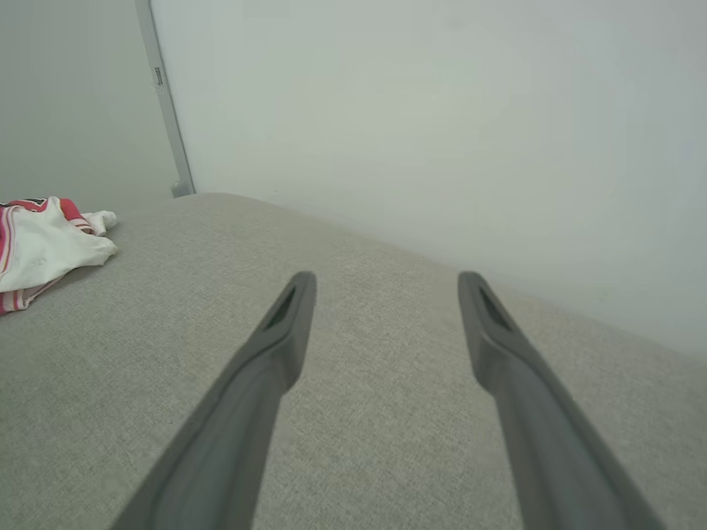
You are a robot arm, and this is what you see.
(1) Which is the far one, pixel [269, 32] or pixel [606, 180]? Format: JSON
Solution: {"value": "pixel [269, 32]"}
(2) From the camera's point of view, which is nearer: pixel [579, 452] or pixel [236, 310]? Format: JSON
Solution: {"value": "pixel [579, 452]"}
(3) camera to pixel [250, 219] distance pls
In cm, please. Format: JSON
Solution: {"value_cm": 53.0}
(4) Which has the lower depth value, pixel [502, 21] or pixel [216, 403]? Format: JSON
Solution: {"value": "pixel [216, 403]"}
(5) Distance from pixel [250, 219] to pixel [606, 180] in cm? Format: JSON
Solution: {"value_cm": 47.2}
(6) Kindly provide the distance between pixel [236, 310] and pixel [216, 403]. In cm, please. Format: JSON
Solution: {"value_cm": 28.3}
